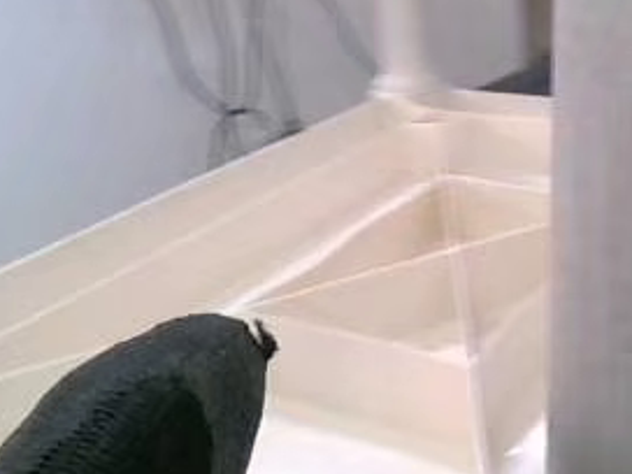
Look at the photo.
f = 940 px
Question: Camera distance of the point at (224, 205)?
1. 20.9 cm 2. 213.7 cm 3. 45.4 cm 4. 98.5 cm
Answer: 3. 45.4 cm

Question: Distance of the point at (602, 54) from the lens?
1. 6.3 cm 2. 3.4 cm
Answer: 1. 6.3 cm

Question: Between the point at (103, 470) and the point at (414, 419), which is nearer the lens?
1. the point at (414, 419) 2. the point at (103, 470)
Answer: 2. the point at (103, 470)

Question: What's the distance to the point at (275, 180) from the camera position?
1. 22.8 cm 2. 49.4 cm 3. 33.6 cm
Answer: 2. 49.4 cm

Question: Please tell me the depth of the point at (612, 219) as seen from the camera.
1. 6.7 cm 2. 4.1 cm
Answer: 1. 6.7 cm

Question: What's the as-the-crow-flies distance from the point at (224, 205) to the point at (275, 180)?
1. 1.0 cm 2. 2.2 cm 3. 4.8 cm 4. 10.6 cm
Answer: 3. 4.8 cm

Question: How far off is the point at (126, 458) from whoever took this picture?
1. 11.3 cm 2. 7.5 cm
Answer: 2. 7.5 cm

